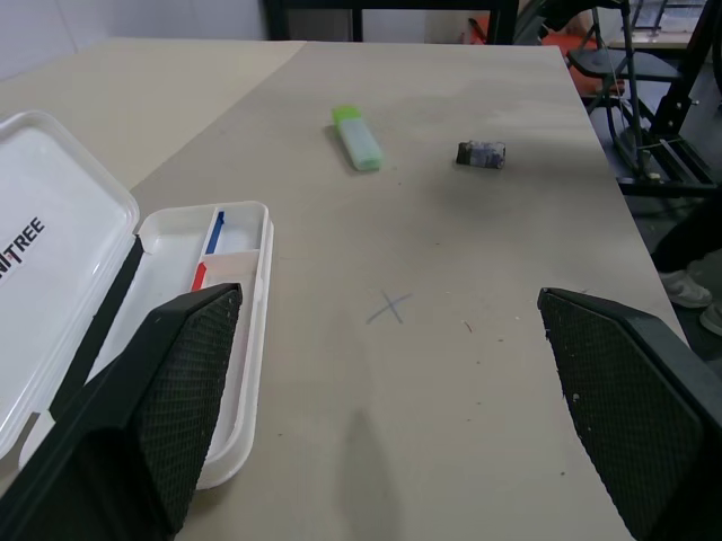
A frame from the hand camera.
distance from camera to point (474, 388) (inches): 8.1
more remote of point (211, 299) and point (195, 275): point (195, 275)
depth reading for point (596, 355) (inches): 3.2
